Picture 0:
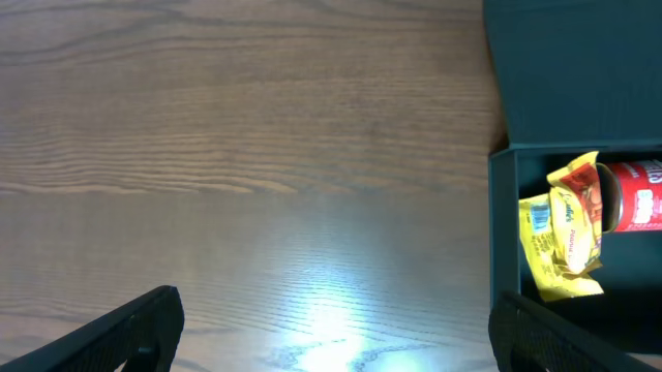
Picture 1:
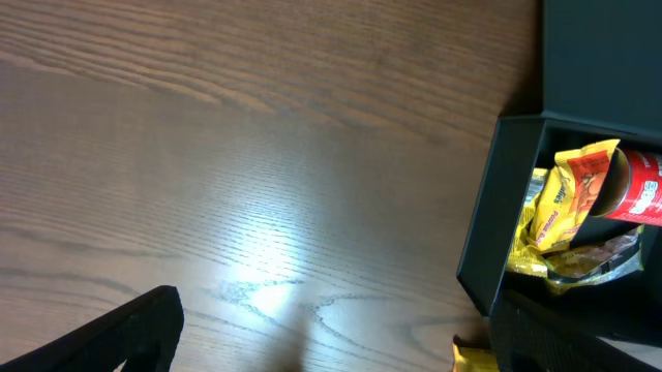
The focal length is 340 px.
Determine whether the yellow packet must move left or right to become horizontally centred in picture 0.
Left.
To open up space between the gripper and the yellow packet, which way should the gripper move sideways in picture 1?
Left.
